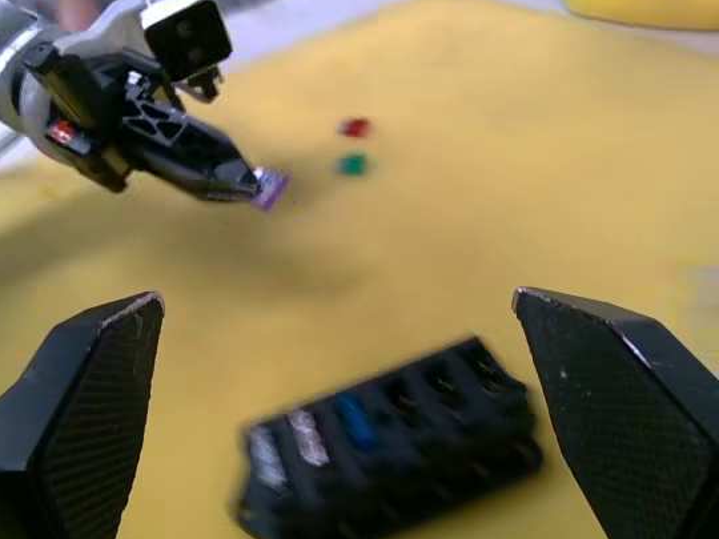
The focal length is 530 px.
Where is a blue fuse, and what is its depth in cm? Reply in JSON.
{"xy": [350, 410], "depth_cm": 17.5}
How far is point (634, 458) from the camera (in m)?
0.07
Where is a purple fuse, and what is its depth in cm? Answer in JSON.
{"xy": [273, 181], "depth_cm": 24.9}
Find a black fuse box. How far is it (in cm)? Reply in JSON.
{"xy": [362, 463], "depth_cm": 16.2}
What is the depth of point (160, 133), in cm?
24.4
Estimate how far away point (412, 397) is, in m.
0.18
